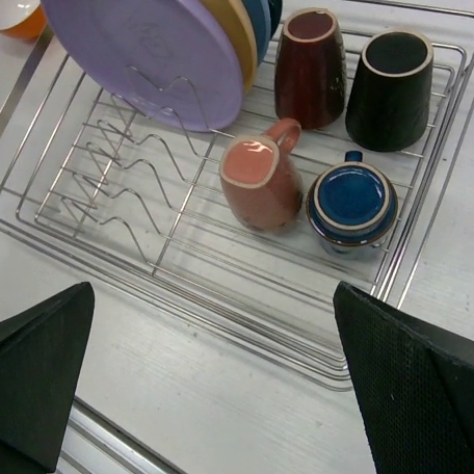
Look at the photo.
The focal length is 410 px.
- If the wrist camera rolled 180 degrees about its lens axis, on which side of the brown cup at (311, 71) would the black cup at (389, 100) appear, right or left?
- Left
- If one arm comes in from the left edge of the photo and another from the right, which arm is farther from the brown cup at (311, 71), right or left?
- Left
